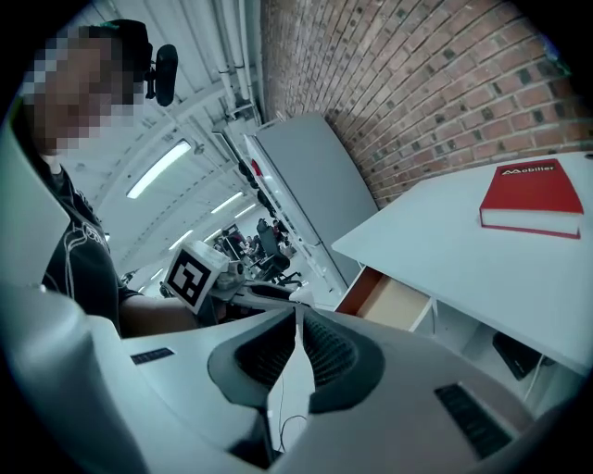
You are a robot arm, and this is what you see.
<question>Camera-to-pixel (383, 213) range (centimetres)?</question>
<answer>53.1</answer>
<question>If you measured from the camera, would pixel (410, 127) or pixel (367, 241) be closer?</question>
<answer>pixel (367, 241)</answer>
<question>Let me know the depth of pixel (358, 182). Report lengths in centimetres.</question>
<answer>96.0</answer>
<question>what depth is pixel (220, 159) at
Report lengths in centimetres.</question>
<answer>288.4</answer>
